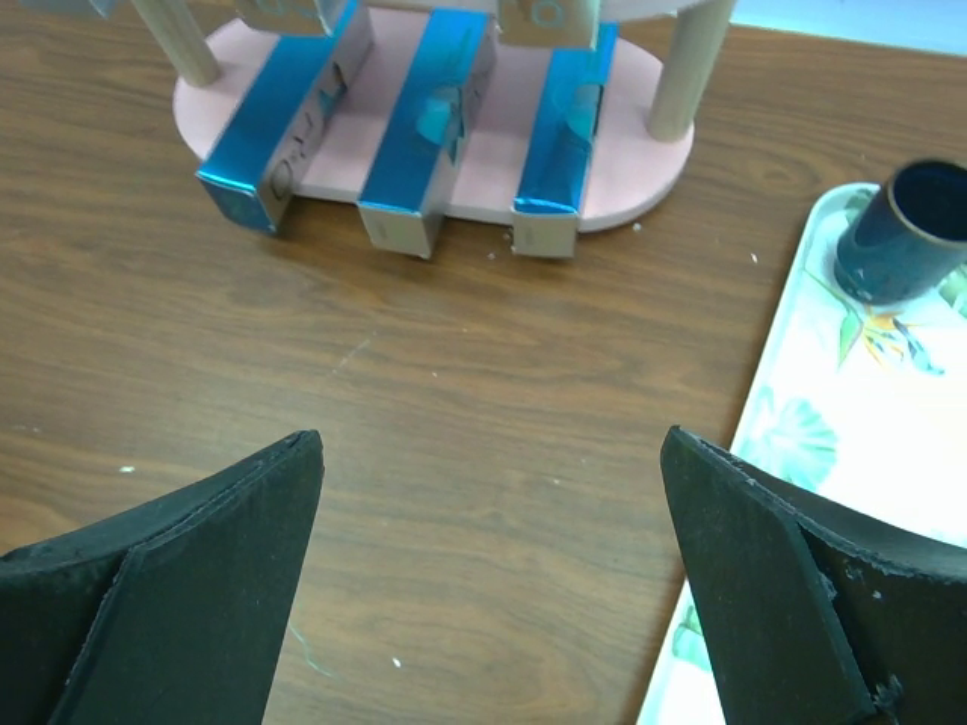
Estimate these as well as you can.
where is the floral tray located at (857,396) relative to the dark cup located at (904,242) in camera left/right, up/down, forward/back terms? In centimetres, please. left 0.5 centimetres, down 9.0 centimetres, forward 3.7 centimetres
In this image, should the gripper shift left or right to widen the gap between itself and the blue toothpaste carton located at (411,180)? right
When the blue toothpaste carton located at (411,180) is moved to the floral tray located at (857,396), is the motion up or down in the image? down
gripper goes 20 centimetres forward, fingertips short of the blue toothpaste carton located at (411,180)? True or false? true
